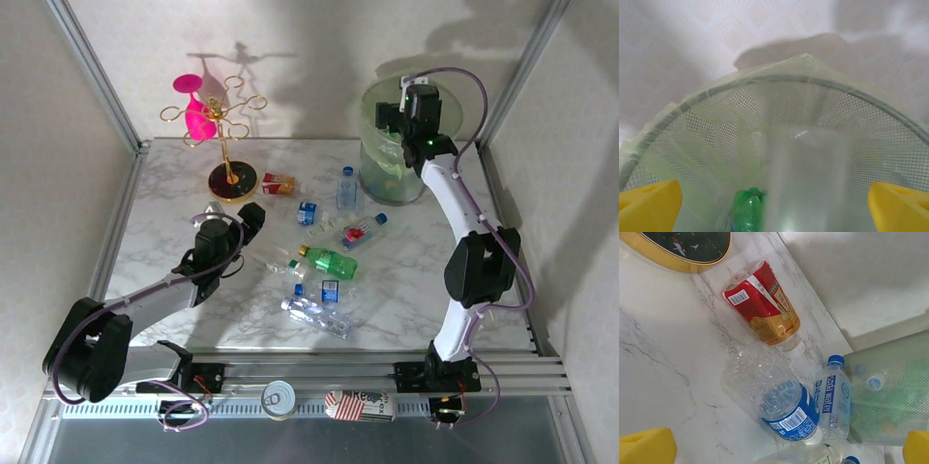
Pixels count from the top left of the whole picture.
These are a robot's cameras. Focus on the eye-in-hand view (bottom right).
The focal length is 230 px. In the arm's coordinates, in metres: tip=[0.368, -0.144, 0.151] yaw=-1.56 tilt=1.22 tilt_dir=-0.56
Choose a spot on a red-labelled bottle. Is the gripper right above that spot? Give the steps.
Red-labelled bottle: at (761, 304)
Going straight down, the gripper lands at: (635, 449)
Offset right in the picture: about 0.073 m
Offset up in the picture: about 0.161 m
Picture right, in the arm's axes = (cos(yaw), sin(yaw)) = (cos(-1.56), sin(-1.56)) = (0.011, -1.000)
Picture up, in the arm's axes = (-sin(yaw), cos(yaw)) = (1.000, 0.011)
Move = offset right * picture right + offset up * picture up = 0.073 * (0.011, -1.000) + 0.161 * (1.000, 0.011) = (0.162, -0.071) m
New position = tip + move = (0.368, -0.144) + (0.162, -0.071) = (0.530, -0.215) m
Length of the move = sqrt(0.162^2 + (-0.071)^2) = 0.177 m
Lined up (within 0.02 m)? 0.177 >= 0.02, so no
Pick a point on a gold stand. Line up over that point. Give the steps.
Gold stand: at (678, 246)
Going straight down, the gripper lands at: (635, 449)
Offset right in the picture: about -0.018 m, after correcting for the viewing angle (in raw pixels, the point is right of the landing spot)
Offset up in the picture: about 0.180 m
Picture right, in the arm's axes = (cos(yaw), sin(yaw)) = (cos(-1.56), sin(-1.56)) = (0.011, -1.000)
Picture up, in the arm's axes = (-sin(yaw), cos(yaw)) = (1.000, 0.011)
Move = offset right * picture right + offset up * picture up = -0.018 * (0.011, -1.000) + 0.180 * (1.000, 0.011) = (0.180, 0.020) m
New position = tip + move = (0.368, -0.144) + (0.180, 0.020) = (0.548, -0.124) m
Length of the move = sqrt(0.180^2 + 0.020^2) = 0.181 m
Lined up before moving (within 0.02 m)? 0.181 >= 0.02, so no
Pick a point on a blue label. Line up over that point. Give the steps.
Blue label: at (802, 422)
Going straight down, the gripper lands at: (635, 449)
Offset right in the picture: about 0.145 m
Offset up in the picture: about 0.037 m
Picture right, in the arm's axes = (cos(yaw), sin(yaw)) = (cos(-1.56), sin(-1.56)) = (0.011, -1.000)
Picture up, in the arm's axes = (-sin(yaw), cos(yaw)) = (1.000, 0.011)
Move = offset right * picture right + offset up * picture up = 0.145 * (0.011, -1.000) + 0.037 * (1.000, 0.011) = (0.039, -0.145) m
New position = tip + move = (0.368, -0.144) + (0.039, -0.145) = (0.407, -0.289) m
Length of the move = sqrt(0.039^2 + (-0.145)^2) = 0.150 m
Lined up before moving (within 0.02 m)? 0.150 >= 0.02, so no
